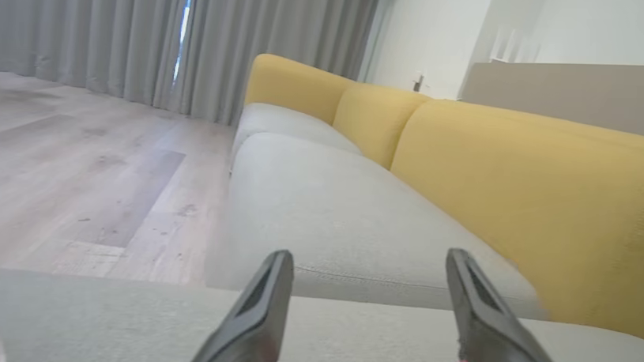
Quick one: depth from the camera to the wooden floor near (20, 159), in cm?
roughly 154.9 centimetres
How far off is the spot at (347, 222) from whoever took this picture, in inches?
roughly 26.9 inches
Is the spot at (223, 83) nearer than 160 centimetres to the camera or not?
no
